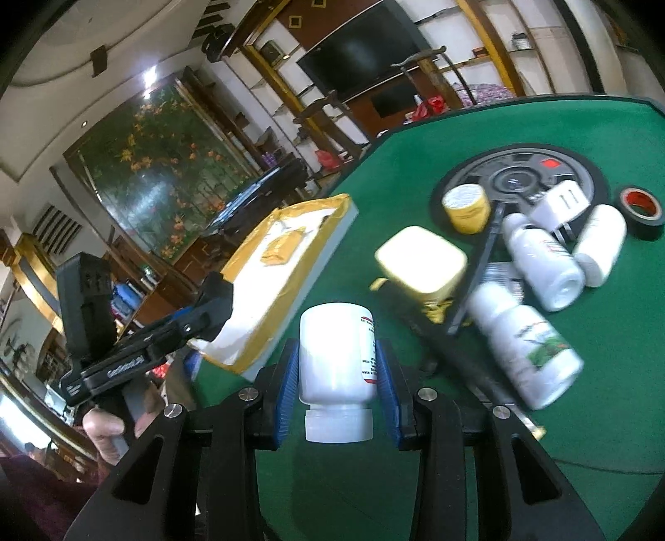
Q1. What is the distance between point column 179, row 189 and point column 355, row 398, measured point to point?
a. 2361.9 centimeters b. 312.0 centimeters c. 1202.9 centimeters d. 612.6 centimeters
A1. b. 312.0 centimeters

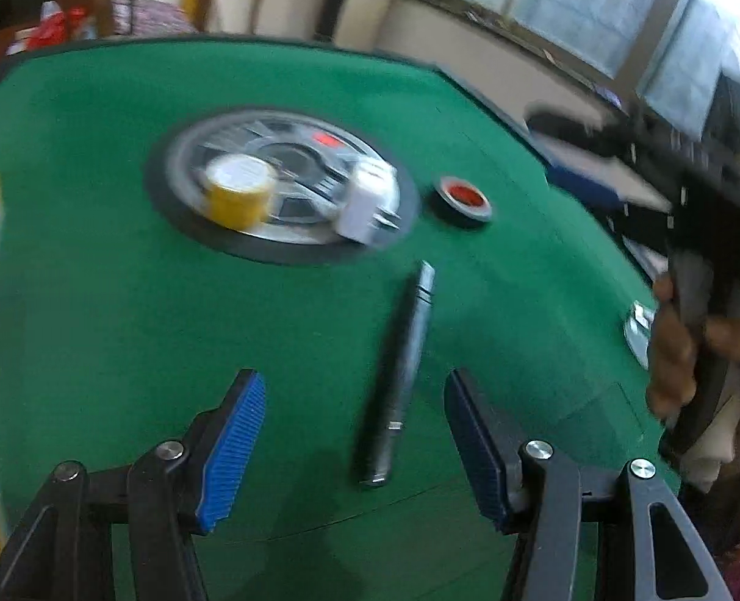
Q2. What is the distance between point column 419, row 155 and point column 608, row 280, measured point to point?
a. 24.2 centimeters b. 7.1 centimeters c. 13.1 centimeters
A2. a. 24.2 centimeters

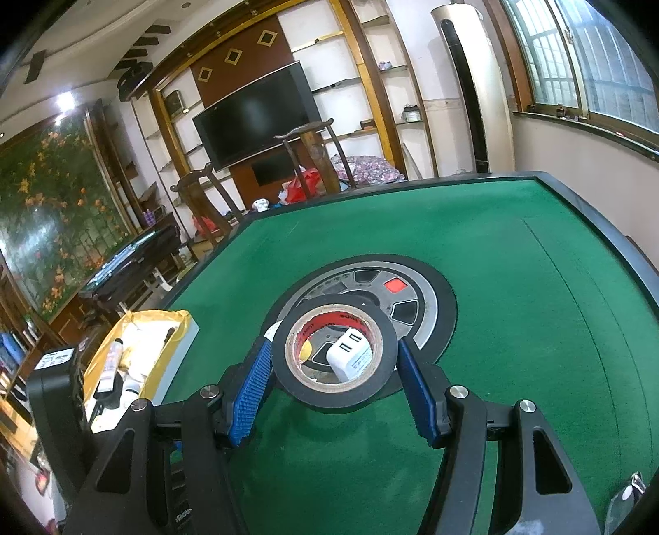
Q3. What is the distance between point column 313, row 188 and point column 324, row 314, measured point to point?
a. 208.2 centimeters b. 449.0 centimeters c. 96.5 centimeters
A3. a. 208.2 centimeters

